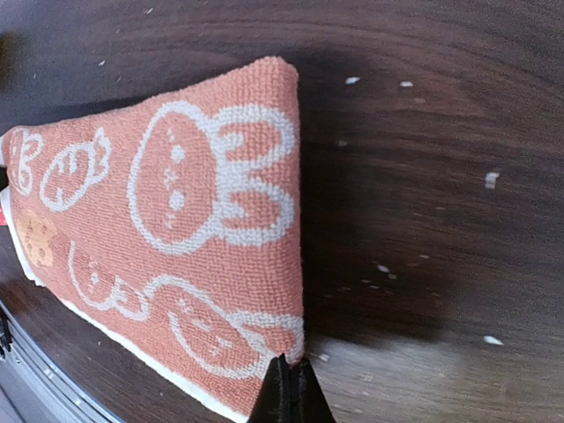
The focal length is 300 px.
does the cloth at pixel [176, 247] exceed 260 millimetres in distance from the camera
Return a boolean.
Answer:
False
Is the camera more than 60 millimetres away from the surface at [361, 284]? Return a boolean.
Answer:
True
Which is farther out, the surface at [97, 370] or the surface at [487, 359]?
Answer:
The surface at [97, 370]
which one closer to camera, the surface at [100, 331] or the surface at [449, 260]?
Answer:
The surface at [449, 260]
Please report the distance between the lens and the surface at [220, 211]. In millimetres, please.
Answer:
102 millimetres
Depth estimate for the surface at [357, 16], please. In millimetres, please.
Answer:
105 millimetres
